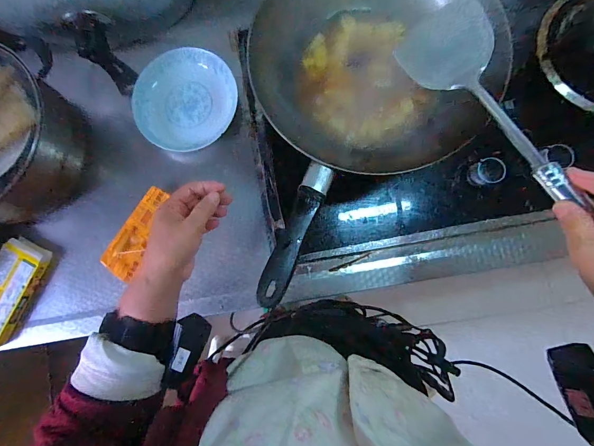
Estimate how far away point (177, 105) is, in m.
0.52
